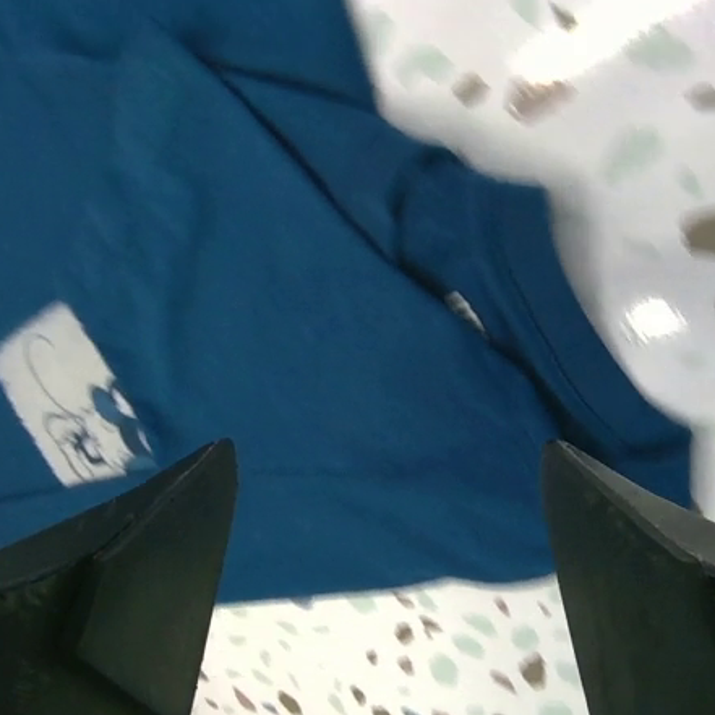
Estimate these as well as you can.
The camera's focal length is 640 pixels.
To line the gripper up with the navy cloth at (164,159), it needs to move 3.8 in to the left.
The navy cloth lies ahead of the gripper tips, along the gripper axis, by 6.4 in.
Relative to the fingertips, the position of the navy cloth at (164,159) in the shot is higher.
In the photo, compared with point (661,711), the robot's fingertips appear higher.
